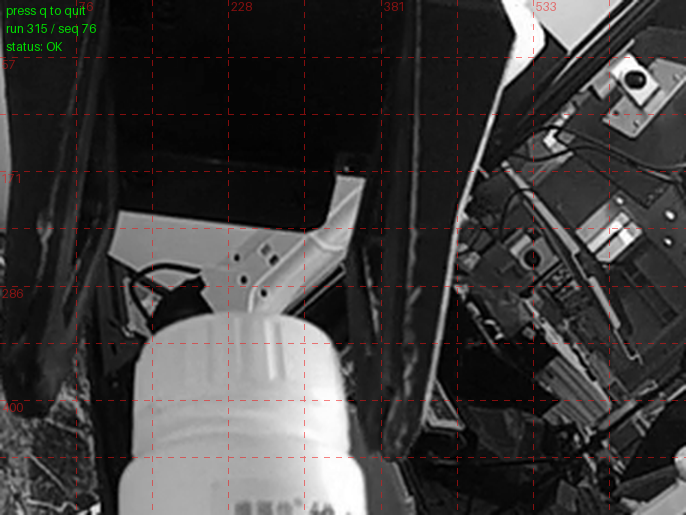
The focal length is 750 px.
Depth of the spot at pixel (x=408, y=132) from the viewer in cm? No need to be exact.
Looks like 12 cm.
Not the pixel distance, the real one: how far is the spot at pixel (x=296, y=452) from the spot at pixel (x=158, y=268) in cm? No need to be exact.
Close to 78 cm.
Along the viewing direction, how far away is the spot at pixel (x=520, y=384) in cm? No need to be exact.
That's 383 cm.
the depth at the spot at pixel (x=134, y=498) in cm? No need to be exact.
Looks like 8 cm.
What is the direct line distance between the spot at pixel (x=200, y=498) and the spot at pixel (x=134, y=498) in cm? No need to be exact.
roughly 1 cm
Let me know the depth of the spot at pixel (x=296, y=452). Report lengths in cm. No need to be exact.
I'd estimate 9 cm.
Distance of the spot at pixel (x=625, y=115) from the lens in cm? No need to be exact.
Estimated at 88 cm.
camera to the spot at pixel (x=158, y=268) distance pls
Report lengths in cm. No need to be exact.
I'd say 84 cm.
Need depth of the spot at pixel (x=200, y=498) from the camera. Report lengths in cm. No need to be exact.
The spot at pixel (x=200, y=498) sits about 8 cm away.
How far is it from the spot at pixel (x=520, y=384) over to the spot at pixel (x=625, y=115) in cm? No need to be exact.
Somewhere around 312 cm.
